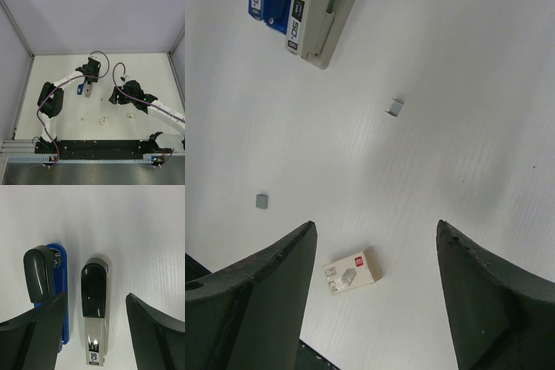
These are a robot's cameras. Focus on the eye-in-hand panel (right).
How far should I advance the hand so its fingertips are level with the small staple box seen at (353, 271)? Round it. Reply in plain English.
4 centimeters or so.
Operator question: is the small staple box seen at (353, 271) to the gripper's left in this view?
Yes.
